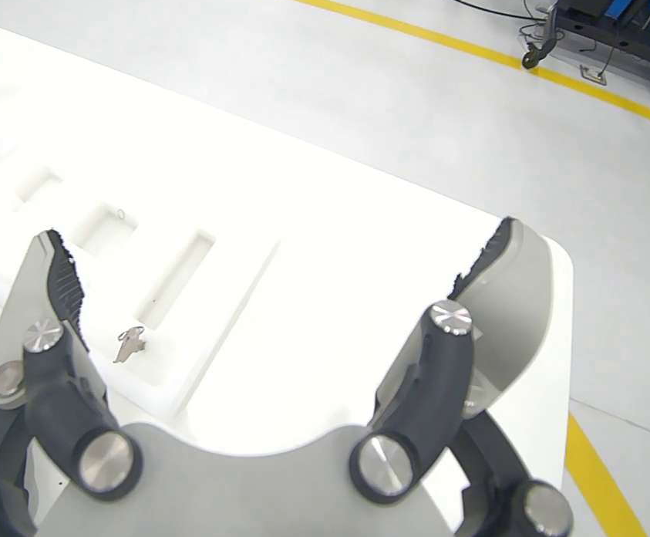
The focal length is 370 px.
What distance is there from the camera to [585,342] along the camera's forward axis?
3.762ft

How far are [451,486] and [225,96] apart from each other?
4.172 feet

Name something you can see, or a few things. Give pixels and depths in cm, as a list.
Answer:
- small silver key (129, 342): 26.4 cm

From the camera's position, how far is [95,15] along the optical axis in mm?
1262

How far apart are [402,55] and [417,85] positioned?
20.1 centimetres

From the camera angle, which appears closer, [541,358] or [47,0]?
[541,358]

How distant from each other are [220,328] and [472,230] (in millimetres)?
296

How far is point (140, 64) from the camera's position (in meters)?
1.197

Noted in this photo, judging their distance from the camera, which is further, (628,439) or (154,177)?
(628,439)

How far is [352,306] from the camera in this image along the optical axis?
37.2cm

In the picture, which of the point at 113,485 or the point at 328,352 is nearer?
the point at 113,485

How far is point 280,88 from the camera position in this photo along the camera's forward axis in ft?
4.260

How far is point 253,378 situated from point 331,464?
27.4 cm

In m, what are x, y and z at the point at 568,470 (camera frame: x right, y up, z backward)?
(0.566, -0.472, -0.997)

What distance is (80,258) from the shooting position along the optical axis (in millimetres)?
295

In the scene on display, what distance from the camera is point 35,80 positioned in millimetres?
389

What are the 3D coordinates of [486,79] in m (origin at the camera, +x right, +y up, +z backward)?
(0.698, 0.808, -1.603)

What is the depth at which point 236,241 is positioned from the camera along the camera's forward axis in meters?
0.338
